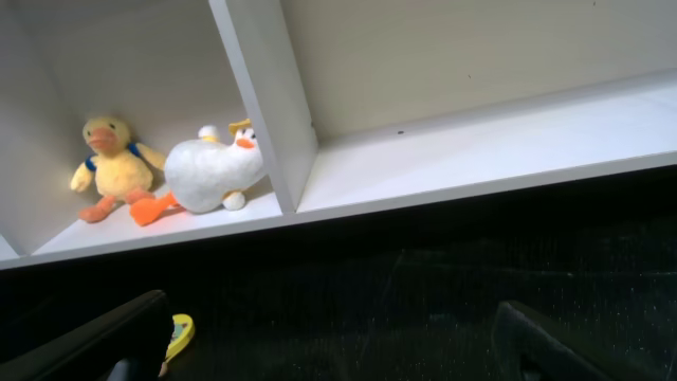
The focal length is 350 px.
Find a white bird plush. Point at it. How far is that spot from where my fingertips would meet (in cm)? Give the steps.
Where the fingertips would meet: pixel (337, 300), depth ≈ 9.9 cm
White bird plush: pixel (213, 169), depth ≈ 34.0 cm
Ahead = object depth - fingertip depth = 34.0 - 9.9 = 24.1 cm
Right of the fingertips ≈ -12.2 cm
Down from the fingertips ≈ -5.4 cm
Total distance = sqrt(ahead^2 + right^2 + down^2) = sqrt(24.1^2 + (-12.2)^2 + (-5.4)^2) = 27.5 cm
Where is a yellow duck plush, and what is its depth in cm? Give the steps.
Location: (116, 167)
Edges: (107, 215), (128, 127)
Size in pixels = sqrt((128 - 107)^2 + (215 - 127)^2) = 90 px
True size ≈ 11.6 cm
Distance from the camera = focal length * true size / size in pixels = 350 * 11.6 / 90 = 45.1 cm
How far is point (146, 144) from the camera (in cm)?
47.8
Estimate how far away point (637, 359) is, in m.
0.226
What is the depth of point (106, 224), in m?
0.403
